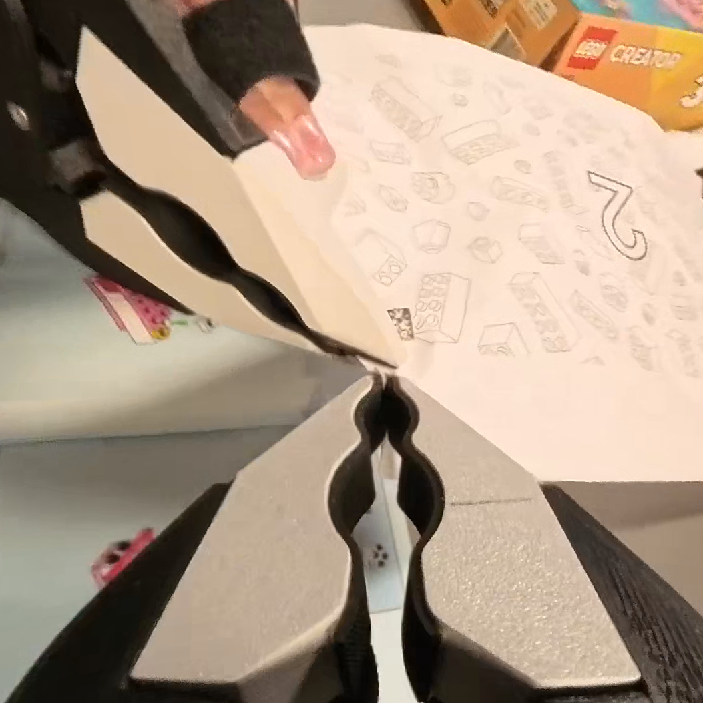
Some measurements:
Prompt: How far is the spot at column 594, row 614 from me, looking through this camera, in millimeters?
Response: I'd say 65 mm.

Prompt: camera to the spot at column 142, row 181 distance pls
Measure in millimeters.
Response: Maybe 148 mm.

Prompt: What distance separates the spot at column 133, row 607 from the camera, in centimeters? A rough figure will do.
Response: Looks like 7 cm.

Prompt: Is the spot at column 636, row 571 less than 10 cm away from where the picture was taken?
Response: Yes

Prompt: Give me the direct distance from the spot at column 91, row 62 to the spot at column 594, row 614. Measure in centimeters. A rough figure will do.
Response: I'd say 15 cm.

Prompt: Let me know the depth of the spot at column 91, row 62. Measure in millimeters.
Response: Roughly 135 mm from the viewpoint.

